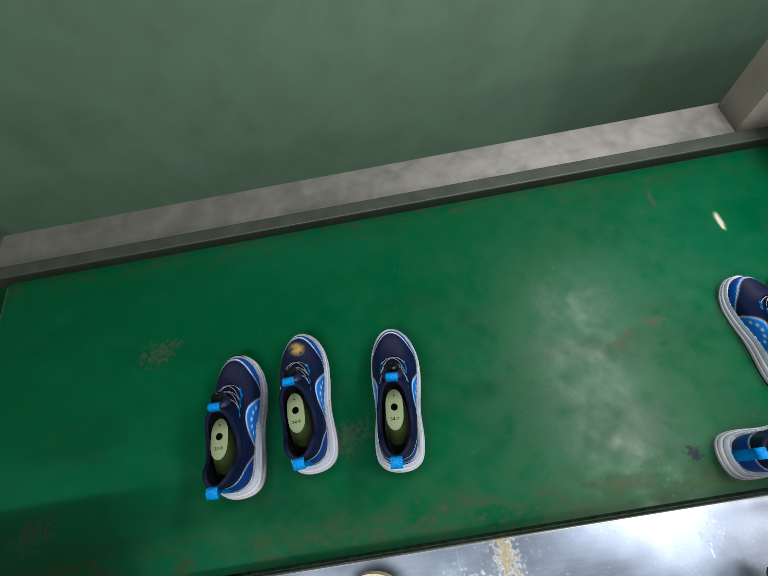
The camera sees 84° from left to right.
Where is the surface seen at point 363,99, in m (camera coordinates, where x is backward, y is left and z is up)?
(-1.557, 0.075, 0.687)

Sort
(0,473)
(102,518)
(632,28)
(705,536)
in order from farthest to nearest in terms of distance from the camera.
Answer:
(632,28) → (0,473) → (102,518) → (705,536)

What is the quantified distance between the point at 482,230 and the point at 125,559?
863mm

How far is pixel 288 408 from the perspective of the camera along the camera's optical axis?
672 mm

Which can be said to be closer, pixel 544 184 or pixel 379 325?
pixel 379 325

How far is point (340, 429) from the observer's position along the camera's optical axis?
2.453 feet

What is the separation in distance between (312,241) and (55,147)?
1274mm

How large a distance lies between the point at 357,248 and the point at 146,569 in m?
0.663

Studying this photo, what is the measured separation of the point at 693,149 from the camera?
35.37 inches

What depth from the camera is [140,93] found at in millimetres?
1407

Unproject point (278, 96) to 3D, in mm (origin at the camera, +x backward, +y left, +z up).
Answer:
(-1494, 369, 669)

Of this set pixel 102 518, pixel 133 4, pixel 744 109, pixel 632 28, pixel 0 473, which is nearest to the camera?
pixel 102 518

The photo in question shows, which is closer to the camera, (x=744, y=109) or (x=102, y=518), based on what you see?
(x=102, y=518)

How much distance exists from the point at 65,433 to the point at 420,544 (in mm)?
675

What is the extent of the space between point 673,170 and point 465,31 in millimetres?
827

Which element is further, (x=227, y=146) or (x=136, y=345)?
(x=227, y=146)

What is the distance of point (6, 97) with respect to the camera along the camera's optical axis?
1352 mm

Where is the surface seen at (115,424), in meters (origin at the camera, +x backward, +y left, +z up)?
(-0.792, 0.498, -0.253)

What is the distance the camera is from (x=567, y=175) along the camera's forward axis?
907 millimetres

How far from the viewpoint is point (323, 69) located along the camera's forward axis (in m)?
1.427

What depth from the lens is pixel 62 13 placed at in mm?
1165

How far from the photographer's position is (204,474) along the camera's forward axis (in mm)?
641

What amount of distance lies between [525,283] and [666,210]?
0.336 meters
